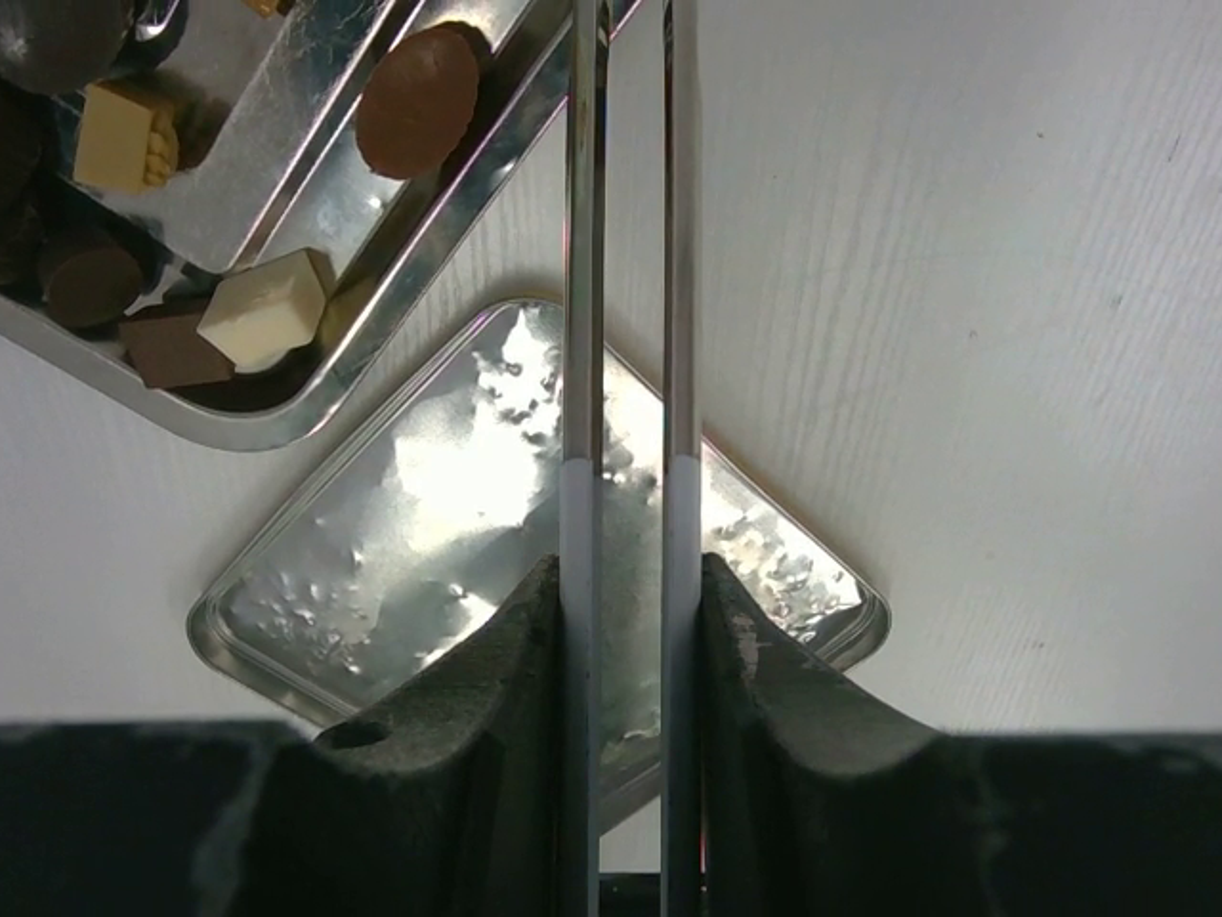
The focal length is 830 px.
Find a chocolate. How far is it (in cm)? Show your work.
Position in the image: (413, 113)
Edge pixels: (369, 80), (471, 118)
Apparent span = √((471 - 369)² + (118 - 80)²) = 109 px
Real span ≈ 2.5 cm
Distance from the camera = focal length × real span / apparent span = 830 × 2.5 / 109 = 19.0 cm
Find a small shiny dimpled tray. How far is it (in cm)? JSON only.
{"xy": [401, 543], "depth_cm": 27.5}
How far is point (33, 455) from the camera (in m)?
0.255
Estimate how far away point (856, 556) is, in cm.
29.0
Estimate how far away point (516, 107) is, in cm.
20.2
